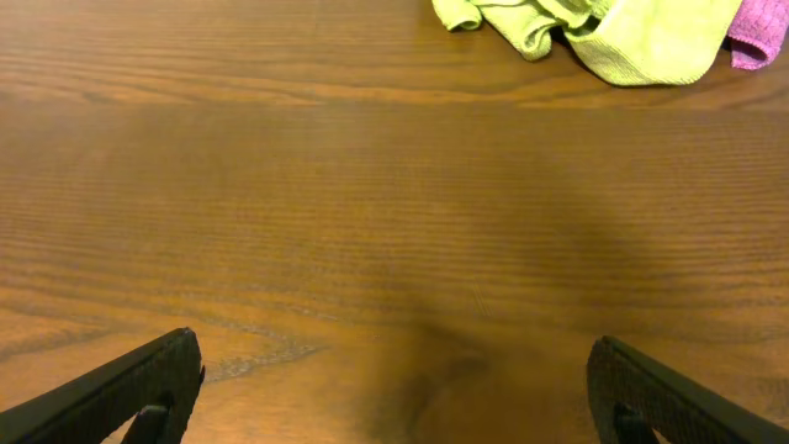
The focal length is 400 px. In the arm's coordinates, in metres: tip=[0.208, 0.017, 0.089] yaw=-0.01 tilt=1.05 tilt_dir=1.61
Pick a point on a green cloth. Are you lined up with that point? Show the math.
Green cloth: pixel (650, 45)
Going straight down, the gripper lands at: (410, 430)
Error right in the picture ≈ 0.168 m
Error up in the picture ≈ 0.226 m
Picture right, in the arm's axes = (cos(yaw), sin(yaw)) = (cos(-0.01), sin(-0.01)) = (1.000, -0.010)
Picture up, in the arm's axes = (-sin(yaw), cos(yaw)) = (0.010, 1.000)
Move = error right * picture right + error up * picture up = 0.168 * (1.000, -0.010) + 0.226 * (0.010, 1.000) = (0.170, 0.224) m
New position = tip + move = (0.208, 0.017) + (0.170, 0.224) = (0.378, 0.241) m
Length of the move = sqrt(0.170^2 + 0.224^2) = 0.281 m
Lined up (within 0.02 m)? 0.281 >= 0.02, so no
